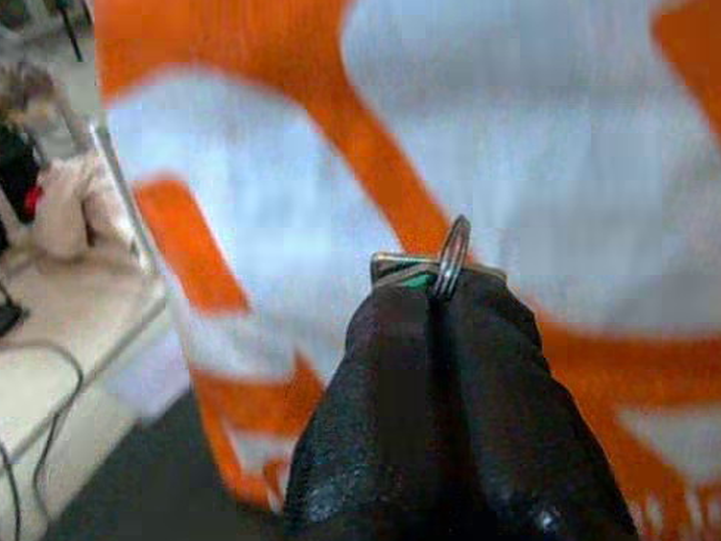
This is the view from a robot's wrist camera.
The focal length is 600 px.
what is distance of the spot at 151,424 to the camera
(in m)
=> 0.361m
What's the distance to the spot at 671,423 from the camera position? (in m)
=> 0.180m
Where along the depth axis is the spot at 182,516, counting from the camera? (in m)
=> 0.313m
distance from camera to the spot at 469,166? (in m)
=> 0.150m
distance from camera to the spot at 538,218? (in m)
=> 0.151m
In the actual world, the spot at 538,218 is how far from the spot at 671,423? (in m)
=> 0.083m
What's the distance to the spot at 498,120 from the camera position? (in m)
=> 0.140m
